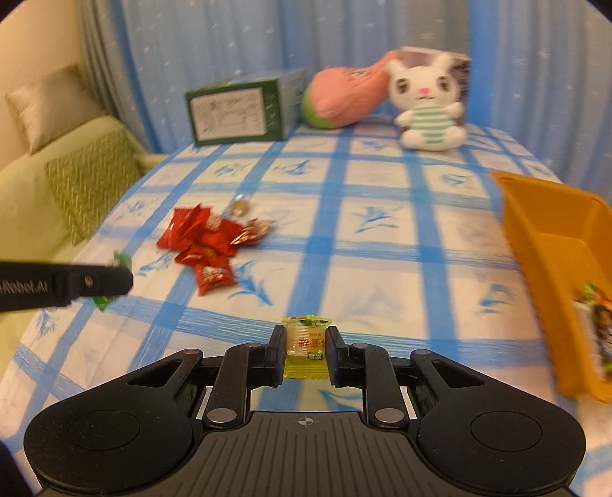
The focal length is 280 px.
Farther one, the point at (473, 313) or the point at (160, 261)?
=> The point at (160, 261).
quick q: the point at (131, 87) farther from cam than the point at (406, 207)?
=> Yes.
Tell me which of the point at (98, 338) and the yellow-wrapped candy at (306, 344) is more distant from the lens.
=> The point at (98, 338).
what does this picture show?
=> A wrist camera view of a black gripper holding a small wrapped item above a table covered with a blue and white cloth.
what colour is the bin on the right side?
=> Orange-yellow
Depth to the point at (423, 284), please. Give it in inches.
=> ~9.7 in.
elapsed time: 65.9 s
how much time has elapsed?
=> 65.9 s have elapsed.
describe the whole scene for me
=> A black gripper is holding a small wrapped item over a table with a checked cloth, and a pile of red wrapped pieces lies further back on the left. A green box, a pink plush and a white bunny-like plush sit at the far end, with an orange bin on the right. Behind the table are blue curtains and a light green seat with cushions.
